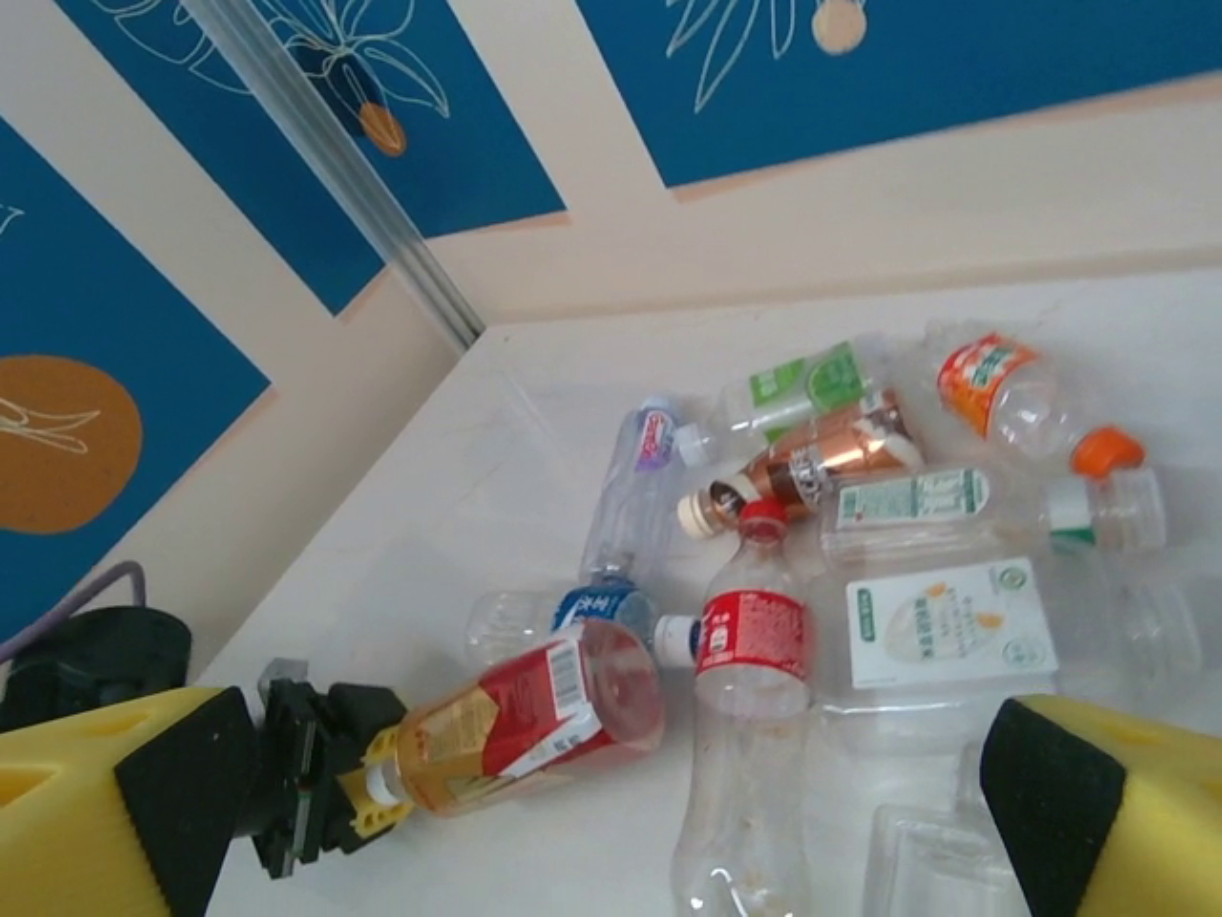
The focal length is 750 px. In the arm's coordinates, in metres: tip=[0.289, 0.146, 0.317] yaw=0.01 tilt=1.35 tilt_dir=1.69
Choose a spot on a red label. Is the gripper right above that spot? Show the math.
Red label: at (749, 652)
Where the gripper would land: below the image
Gap right in the image ≈ -0.044 m
Gap up in the image ≈ 0.176 m
Image right, in the arm's axes = (cos(yaw), sin(yaw)) = (cos(0.01), sin(0.01)) = (1.000, 0.010)
Image up, in the arm's axes = (-sin(yaw), cos(yaw)) = (-0.010, 1.000)
Move = gap right × image right + gap up × image up = -0.044 × (1.000, 0.010) + 0.176 × (-0.010, 1.000) = (-0.046, 0.176) m
New position = tip + move = (0.289, 0.146) + (-0.046, 0.176) = (0.243, 0.322) m
Length of the move = √((-0.046)² + 0.176²) = 0.182 m
Lined up (within 0.02 m)? 0.182 ≥ 0.02, so no
